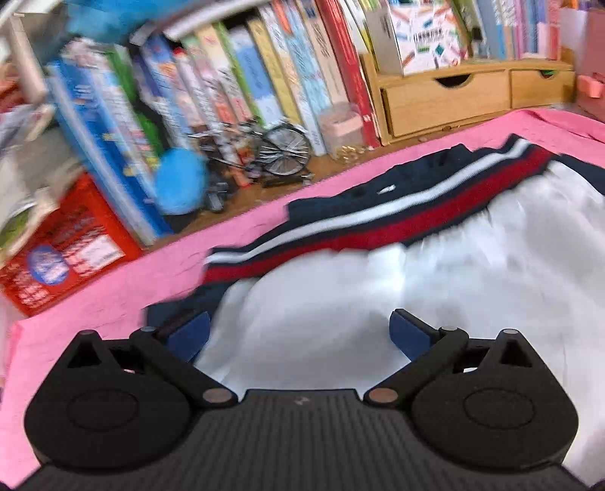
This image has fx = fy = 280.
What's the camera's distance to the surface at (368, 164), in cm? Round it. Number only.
31
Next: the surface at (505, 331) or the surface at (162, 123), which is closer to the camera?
surface at (505, 331)
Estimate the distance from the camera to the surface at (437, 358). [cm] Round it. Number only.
7
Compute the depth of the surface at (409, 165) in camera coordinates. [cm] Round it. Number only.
23
